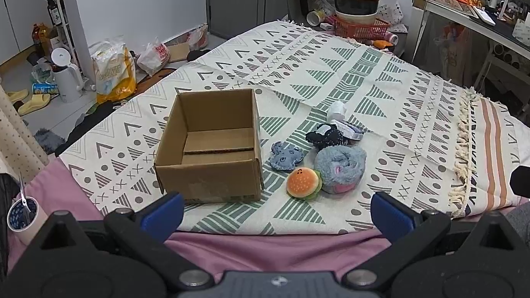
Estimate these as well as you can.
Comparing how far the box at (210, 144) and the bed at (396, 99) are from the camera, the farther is the bed.
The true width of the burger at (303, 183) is 56 mm.
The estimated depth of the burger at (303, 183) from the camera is 429 mm.
